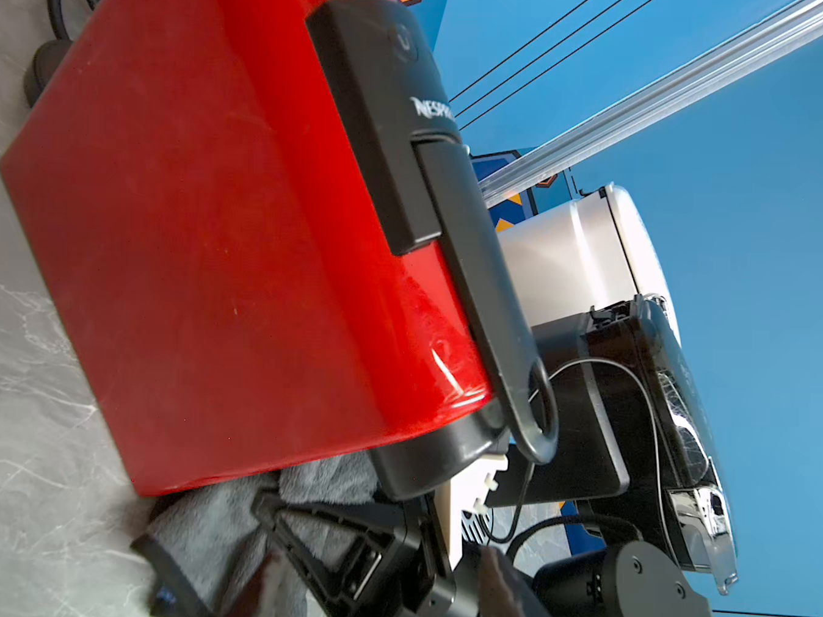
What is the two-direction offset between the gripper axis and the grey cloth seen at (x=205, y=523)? Left by 9.7 cm and down by 9.4 cm.
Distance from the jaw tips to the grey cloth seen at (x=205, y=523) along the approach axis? About 9.2 cm.
